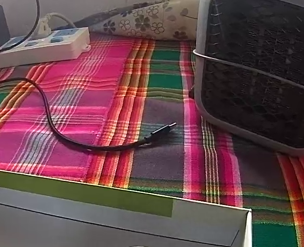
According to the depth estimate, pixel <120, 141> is 21.3 cm from the camera.
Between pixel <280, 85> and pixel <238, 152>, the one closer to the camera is pixel <280, 85>.
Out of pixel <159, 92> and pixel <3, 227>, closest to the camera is pixel <3, 227>.
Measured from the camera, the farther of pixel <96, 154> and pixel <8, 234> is pixel <96, 154>.
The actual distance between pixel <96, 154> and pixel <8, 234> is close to 8.6 cm.
